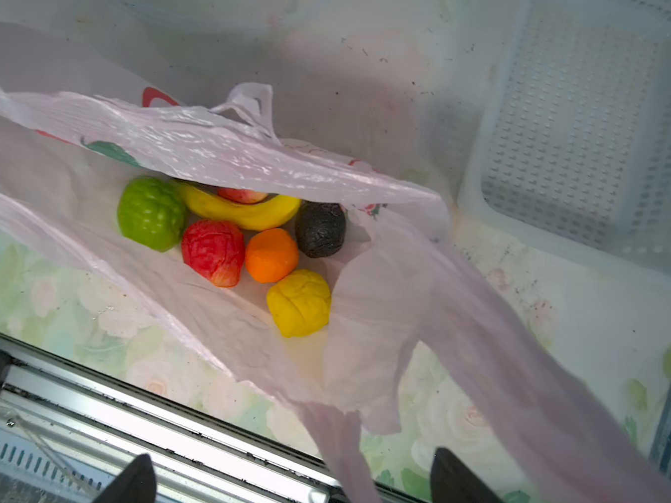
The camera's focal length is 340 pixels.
- Depth of the spot at pixel <125, 487> from the viewer?
- About 6.9 centimeters
- i need the depth for the spot at pixel <113, 489>
- About 6.8 centimeters
- When you look at this picture and think about how far things are from the camera, which would you say is nearer, the spot at pixel <386, 66> or the spot at pixel <100, 395>?
- The spot at pixel <100, 395>
- Would the spot at pixel <11, 374> be more than 10 centimeters from the camera in this shot? (yes/no)
- Yes
- Which is the more distant of the spot at pixel <282, 271> and the spot at pixel <404, 131>?
- The spot at pixel <404, 131>
- What is the distance between the spot at pixel <125, 487> and the spot at pixel <282, 271>, measured point to point?
- About 27.2 centimeters
- How far does the spot at pixel <386, 66> sit from the spot at pixel <404, 131>?
- About 8.1 centimeters
